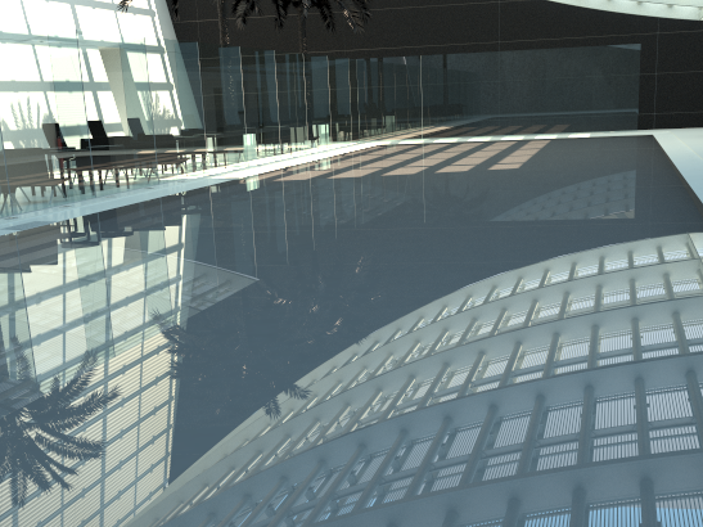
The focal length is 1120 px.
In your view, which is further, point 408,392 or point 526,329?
point 526,329

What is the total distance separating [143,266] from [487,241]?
350 cm

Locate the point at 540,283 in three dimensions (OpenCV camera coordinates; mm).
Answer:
(1488, 161, 8978)

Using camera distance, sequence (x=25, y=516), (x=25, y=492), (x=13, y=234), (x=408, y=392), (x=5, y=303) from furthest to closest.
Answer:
(x=13, y=234) > (x=5, y=303) > (x=408, y=392) > (x=25, y=492) > (x=25, y=516)

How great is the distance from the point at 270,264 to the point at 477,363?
187 inches

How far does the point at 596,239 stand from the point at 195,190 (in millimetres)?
10846

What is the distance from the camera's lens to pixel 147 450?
4.92 m

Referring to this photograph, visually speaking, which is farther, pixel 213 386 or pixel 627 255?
pixel 627 255

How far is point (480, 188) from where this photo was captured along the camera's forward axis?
18584 millimetres

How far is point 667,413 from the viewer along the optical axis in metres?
5.14

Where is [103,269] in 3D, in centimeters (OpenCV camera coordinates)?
(-238, 7, 1098)

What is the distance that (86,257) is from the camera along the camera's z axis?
11.9 meters

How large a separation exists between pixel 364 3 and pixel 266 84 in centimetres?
946

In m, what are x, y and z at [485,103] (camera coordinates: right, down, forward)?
(4.42, -5.14, 38.91)

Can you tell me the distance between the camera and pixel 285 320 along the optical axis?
7.89 m

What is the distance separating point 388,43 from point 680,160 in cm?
1903

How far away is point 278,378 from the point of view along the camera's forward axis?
617 centimetres

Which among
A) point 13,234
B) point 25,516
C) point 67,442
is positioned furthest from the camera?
point 13,234

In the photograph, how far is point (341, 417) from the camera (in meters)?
5.33

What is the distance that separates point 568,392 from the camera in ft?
18.3

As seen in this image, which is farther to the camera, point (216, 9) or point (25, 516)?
point (216, 9)

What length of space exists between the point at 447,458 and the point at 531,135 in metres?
34.9

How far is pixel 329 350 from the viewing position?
6850mm
